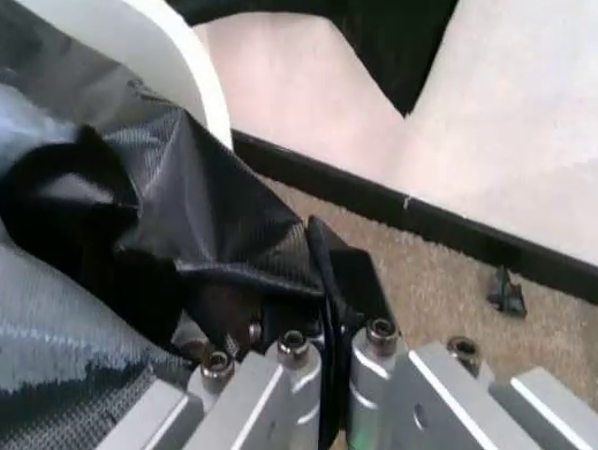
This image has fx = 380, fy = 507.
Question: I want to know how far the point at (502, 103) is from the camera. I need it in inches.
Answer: Approx. 14.8 inches

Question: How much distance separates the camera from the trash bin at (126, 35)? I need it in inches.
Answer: Approx. 8.6 inches

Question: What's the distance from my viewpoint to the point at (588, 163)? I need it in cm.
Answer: Approx. 38.5 centimeters

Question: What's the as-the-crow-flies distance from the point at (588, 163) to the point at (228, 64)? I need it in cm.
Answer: Approx. 38.3 centimeters

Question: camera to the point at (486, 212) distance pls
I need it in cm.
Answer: Approx. 45.8 centimeters

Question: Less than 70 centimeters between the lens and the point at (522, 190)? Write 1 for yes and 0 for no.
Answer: 1

